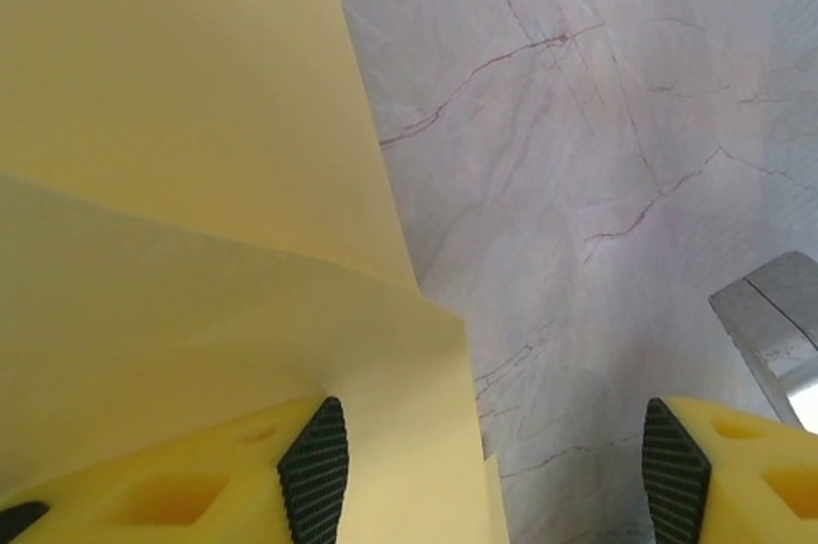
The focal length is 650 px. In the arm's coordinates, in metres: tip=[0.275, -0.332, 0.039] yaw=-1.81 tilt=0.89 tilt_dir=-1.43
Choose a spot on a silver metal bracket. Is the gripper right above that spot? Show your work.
Silver metal bracket: pixel (810, 351)
Spot straight below the gripper: (393, 386)
Offset right in the picture: about 0.053 m
Offset up in the picture: about 0.003 m
Picture right, in the arm's axes = (cos(yaw), sin(yaw)) = (cos(-1.81), sin(-1.81)) = (-0.237, -0.972)
Picture up, in the arm's axes = (-sin(yaw), cos(yaw)) = (0.972, -0.237)
Move = offset right * picture right + offset up * picture up = 0.053 * (-0.237, -0.972) + 0.003 * (0.972, -0.237) = (-0.010, -0.052) m
Goal = tip + move = (0.275, -0.332) + (-0.010, -0.052) = (0.265, -0.384) m
Length of the move = sqrt((-0.010)^2 + (-0.052)^2) = 0.053 m
Lined up (within 0.02 m)? 0.053 >= 0.02, so no
